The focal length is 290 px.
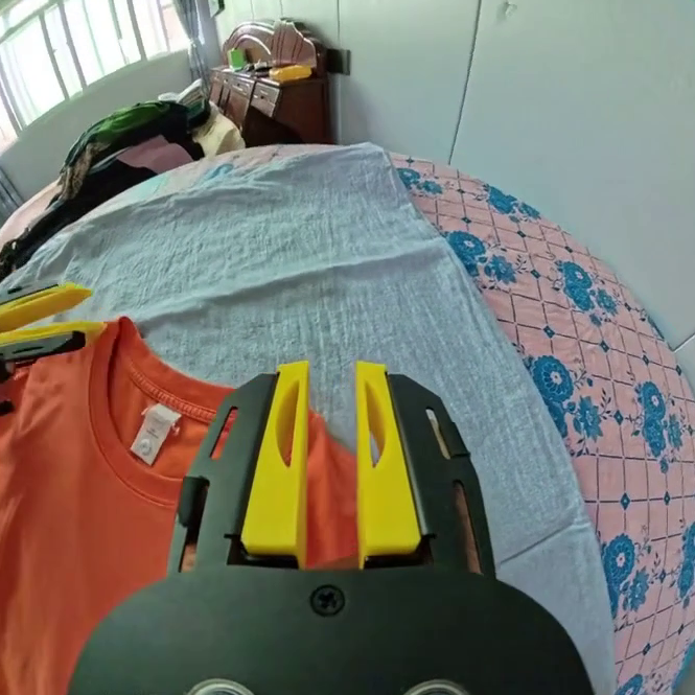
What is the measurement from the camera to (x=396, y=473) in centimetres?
7.1

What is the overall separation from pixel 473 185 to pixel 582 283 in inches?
8.23

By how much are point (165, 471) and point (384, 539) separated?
19.6 cm

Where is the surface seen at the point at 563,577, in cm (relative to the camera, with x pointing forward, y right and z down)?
(13.1, 15.8, 15.7)

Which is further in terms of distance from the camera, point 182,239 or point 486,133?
point 486,133

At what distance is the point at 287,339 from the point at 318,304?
0.04m

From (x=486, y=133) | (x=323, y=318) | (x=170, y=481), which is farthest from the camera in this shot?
(x=486, y=133)

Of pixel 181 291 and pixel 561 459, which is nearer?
pixel 561 459

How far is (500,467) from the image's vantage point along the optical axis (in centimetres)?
17.7

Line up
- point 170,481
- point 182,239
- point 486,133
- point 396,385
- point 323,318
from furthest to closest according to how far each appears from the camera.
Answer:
1. point 486,133
2. point 182,239
3. point 323,318
4. point 170,481
5. point 396,385

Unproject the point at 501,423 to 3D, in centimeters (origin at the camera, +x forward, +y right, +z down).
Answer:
(19.3, 11.4, 5.4)

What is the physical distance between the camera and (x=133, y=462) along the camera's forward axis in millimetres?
178

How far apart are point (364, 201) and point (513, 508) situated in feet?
1.15

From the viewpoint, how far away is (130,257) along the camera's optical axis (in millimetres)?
303

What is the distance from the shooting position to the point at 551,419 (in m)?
0.19

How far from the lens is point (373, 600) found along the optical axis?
4.0cm

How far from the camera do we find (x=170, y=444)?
0.619 feet

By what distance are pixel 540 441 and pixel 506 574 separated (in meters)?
0.10

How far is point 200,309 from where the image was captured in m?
0.25

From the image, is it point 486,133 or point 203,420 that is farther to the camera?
point 486,133

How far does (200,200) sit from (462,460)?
43.2 cm

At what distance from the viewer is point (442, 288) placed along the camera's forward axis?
25.8 centimetres

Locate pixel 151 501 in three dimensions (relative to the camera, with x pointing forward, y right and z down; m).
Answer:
(0.167, -0.147, 0.112)
